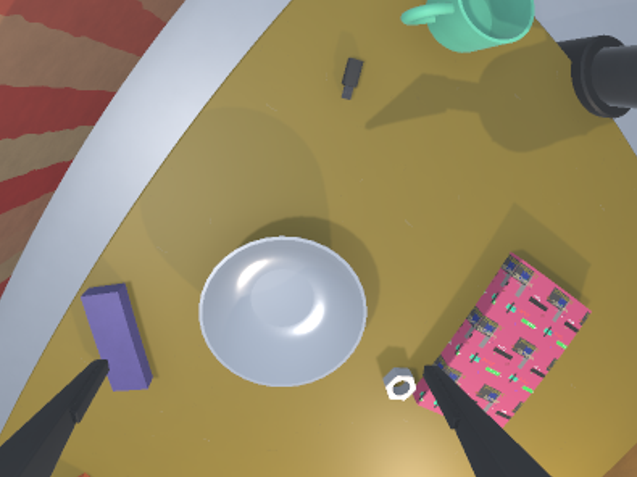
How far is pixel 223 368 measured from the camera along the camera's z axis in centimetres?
46.1

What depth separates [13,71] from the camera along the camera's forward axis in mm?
566

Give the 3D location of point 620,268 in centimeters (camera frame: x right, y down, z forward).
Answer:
(38.0, 3.1, 47.4)

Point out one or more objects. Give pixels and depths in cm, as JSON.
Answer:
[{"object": "block", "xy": [116, 335], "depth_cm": 41.4}, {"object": "plug", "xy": [350, 76], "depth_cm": 37.8}, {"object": "mug", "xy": [484, 4], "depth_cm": 37.3}, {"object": "bowl", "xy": [283, 311], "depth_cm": 44.3}, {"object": "book", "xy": [508, 340], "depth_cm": 45.4}, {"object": "nut", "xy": [400, 389], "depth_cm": 48.2}]

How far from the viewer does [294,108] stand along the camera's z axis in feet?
1.286

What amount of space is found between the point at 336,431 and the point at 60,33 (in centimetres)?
75.9

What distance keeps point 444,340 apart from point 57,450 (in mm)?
444

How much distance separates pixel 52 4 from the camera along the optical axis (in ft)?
1.762

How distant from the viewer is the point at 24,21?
0.503 m

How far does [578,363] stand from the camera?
0.509 m

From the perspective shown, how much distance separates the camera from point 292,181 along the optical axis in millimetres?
411

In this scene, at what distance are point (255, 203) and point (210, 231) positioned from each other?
0.167 ft

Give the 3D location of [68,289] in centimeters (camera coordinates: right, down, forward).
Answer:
(-79.4, 15.6, 126.0)

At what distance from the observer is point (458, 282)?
45.6 centimetres
